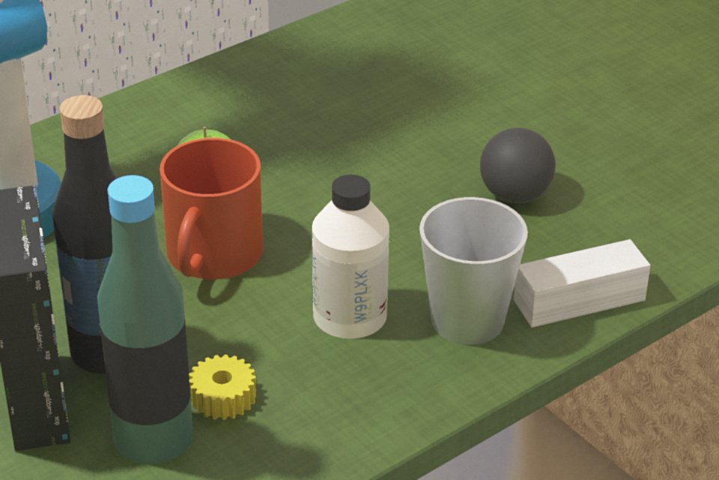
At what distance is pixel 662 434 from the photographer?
2194 millimetres

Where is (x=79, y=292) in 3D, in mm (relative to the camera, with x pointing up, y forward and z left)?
(-39, 1285, 211)

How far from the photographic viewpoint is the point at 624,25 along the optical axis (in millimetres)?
1751

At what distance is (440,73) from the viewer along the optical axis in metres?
1.678

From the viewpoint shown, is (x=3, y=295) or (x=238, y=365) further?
(x=238, y=365)

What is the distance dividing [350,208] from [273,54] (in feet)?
1.423

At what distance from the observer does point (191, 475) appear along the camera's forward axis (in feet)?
4.099

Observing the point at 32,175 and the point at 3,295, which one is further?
the point at 32,175

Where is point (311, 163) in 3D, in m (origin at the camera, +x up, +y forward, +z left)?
(0.070, 1.556, 0.044)

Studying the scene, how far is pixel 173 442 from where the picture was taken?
4.113 feet

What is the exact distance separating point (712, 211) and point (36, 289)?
0.632 metres

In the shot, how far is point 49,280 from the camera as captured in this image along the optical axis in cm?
142.3

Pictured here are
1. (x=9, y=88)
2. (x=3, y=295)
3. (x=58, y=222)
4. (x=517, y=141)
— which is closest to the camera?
(x=3, y=295)

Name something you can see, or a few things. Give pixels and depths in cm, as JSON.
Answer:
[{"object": "ball", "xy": [517, 165], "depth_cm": 146.7}]

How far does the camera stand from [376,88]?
1.655m

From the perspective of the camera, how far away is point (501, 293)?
133.2 cm

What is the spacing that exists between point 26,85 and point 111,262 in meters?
1.574

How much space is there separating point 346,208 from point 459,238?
11.7cm
